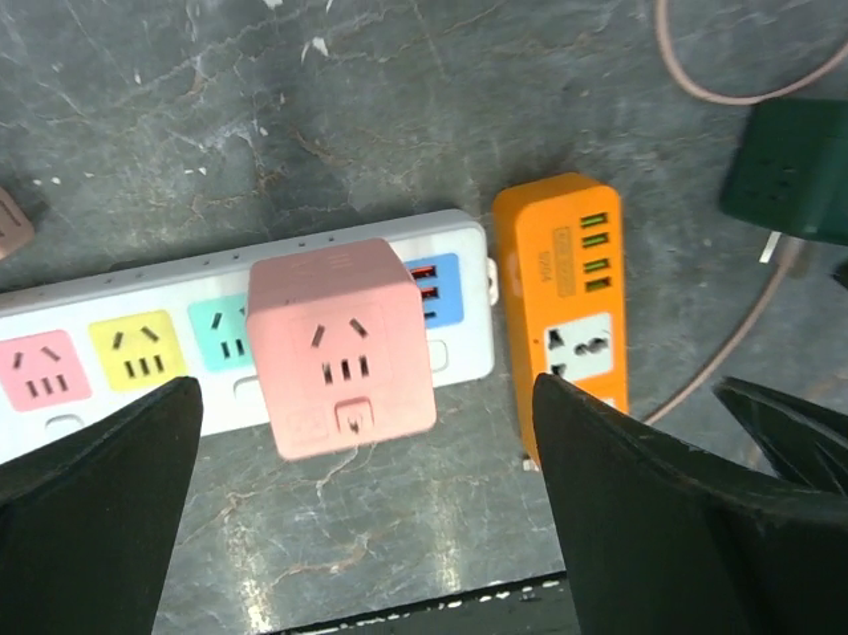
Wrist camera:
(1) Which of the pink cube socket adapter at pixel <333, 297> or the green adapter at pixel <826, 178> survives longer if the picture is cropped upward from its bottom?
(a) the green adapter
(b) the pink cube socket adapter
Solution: (a)
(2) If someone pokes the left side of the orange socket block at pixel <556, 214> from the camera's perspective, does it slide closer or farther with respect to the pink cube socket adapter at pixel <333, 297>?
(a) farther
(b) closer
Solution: (a)
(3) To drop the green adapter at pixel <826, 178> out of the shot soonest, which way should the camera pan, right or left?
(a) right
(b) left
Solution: (b)
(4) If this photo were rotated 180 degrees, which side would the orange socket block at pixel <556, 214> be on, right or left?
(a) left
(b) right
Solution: (a)
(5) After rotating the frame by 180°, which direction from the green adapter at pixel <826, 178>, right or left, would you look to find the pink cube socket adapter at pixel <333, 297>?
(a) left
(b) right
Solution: (b)
